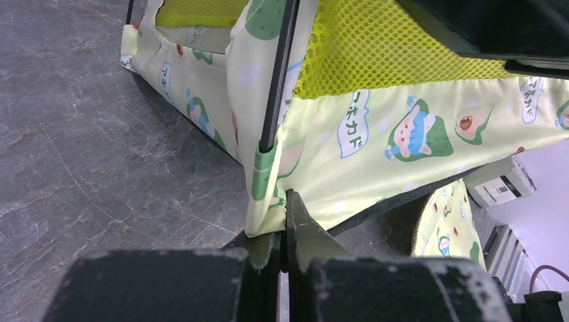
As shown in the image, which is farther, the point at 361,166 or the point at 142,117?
the point at 142,117

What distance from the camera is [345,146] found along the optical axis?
0.541 ft

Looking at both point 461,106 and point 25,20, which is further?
point 25,20

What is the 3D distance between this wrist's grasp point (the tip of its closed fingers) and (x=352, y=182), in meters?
0.046

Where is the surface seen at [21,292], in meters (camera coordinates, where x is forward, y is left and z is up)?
(0.227, 0.211, -0.103)

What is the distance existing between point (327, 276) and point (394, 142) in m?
0.164

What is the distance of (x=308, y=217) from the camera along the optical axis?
106mm

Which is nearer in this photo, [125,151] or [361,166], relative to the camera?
[361,166]

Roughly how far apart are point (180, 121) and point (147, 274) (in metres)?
0.353

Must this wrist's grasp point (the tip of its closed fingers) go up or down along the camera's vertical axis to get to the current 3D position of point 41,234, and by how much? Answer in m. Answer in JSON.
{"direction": "down", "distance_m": 0.044}

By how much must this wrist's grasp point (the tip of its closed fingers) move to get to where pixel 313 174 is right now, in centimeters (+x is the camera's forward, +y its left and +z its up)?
(0.7, -1.5, 1.2)

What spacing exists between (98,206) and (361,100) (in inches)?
10.34

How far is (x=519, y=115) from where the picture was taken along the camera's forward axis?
0.207 metres

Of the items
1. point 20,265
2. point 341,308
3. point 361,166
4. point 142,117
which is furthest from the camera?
point 142,117

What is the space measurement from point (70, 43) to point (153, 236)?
0.775 ft

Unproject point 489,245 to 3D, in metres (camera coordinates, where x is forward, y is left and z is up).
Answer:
(0.675, -0.471, -0.199)

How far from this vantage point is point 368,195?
0.585 feet

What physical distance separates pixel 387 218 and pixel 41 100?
49.5 centimetres

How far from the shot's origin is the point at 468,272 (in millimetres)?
32

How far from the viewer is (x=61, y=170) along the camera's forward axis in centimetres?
27.1

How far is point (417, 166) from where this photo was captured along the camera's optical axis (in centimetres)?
19.1

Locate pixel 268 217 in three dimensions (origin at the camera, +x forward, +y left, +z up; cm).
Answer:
(10.2, 0.7, -2.0)

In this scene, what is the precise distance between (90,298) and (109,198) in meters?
0.299

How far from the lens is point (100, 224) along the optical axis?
0.893 ft

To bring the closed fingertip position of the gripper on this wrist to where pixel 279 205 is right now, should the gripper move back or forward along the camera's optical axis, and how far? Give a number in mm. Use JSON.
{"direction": "back", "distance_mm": 31}

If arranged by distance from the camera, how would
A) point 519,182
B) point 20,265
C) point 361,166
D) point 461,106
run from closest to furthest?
point 361,166 → point 461,106 → point 20,265 → point 519,182

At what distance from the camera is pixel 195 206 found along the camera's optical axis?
0.327 m
